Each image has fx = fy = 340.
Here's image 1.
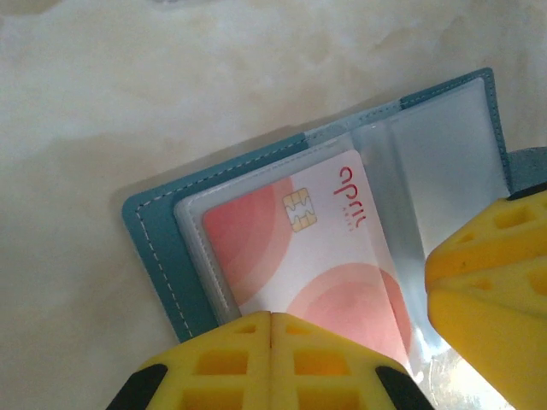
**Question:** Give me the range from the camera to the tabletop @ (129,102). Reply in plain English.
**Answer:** As far as I can tell, the tabletop @ (129,102) is 8.7 cm from the camera.

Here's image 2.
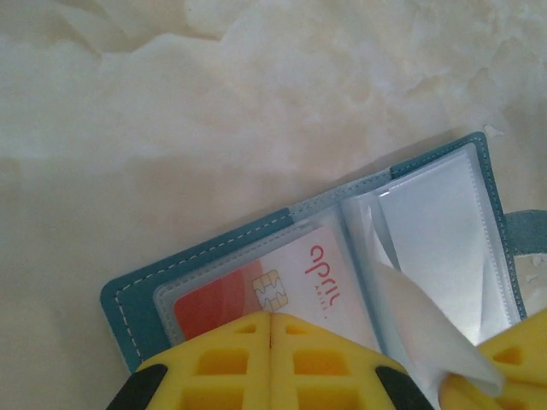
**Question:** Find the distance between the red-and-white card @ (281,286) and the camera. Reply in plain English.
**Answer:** In this image, the depth of the red-and-white card @ (281,286) is roughly 10.3 cm.

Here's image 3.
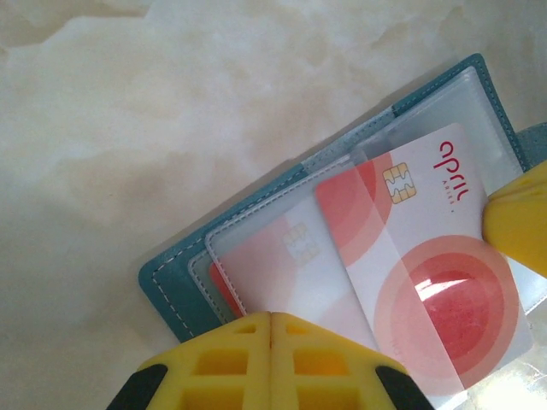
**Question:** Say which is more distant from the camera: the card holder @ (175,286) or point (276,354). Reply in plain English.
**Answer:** As for the card holder @ (175,286) and point (276,354), the farther away is the card holder @ (175,286).

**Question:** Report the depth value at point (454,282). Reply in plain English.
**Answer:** Point (454,282) lies at roughly 10.9 cm from the camera.

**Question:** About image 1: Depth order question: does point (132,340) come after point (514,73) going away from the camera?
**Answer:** No

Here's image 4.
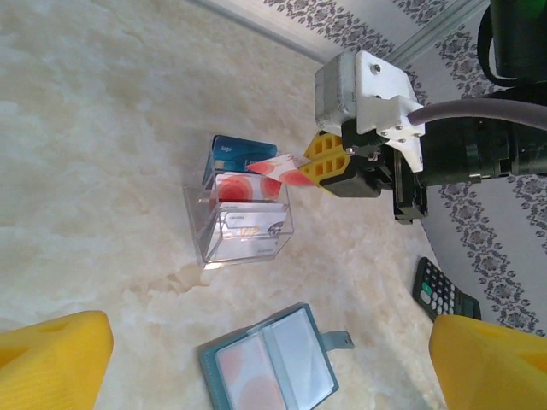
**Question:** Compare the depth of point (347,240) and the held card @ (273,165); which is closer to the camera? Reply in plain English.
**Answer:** For point (347,240) versus the held card @ (273,165), closer to the camera is the held card @ (273,165).

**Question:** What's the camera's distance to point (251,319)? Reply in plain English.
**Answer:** Point (251,319) has a depth from the camera of 35.9 cm.

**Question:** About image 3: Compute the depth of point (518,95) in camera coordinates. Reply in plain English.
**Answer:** The camera sees point (518,95) at a depth of 16.0 cm.

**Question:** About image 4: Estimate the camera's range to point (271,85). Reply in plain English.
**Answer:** Measured from the camera, point (271,85) is 57.5 cm away.

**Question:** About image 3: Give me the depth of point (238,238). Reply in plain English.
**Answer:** The depth of point (238,238) is 9.3 cm.

